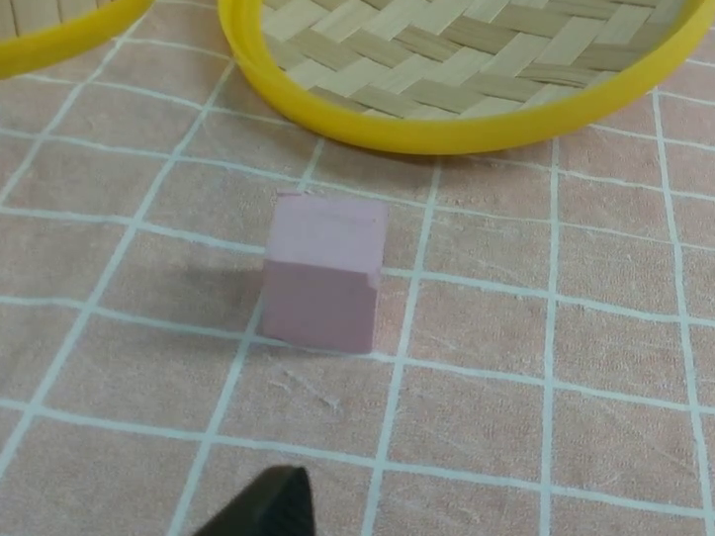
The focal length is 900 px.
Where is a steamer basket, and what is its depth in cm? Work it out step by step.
Location: (438, 39)
Edge pixels: (228, 39), (700, 39)
Apparent size = 700 − 228 = 472 px
Actual size ≈ 20.0 cm
Depth = focal length × actual size / apparent size = 900 × 20.0 / 472 = 38.1 cm
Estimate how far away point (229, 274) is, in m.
0.304
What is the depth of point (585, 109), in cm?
34.1
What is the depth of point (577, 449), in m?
0.273
